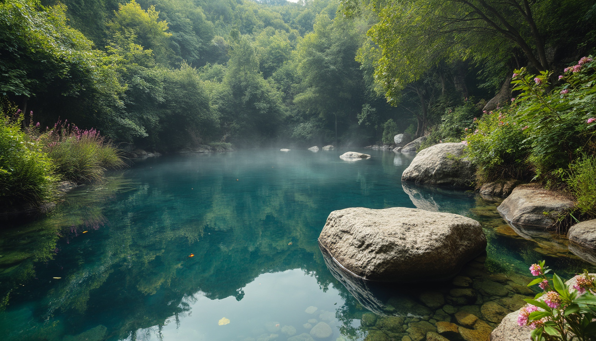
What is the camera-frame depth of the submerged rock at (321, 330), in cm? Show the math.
Edge pixels: (309, 332), (332, 332)
Physical size parallel to the image plane ≈ 19.2 cm
Size in the image = 332 − 309 = 23 px
Focal length ≈ 250 px
Depth = focal length × physical size / size in the image = 250 × 19.2 / 23 = 208.7 cm
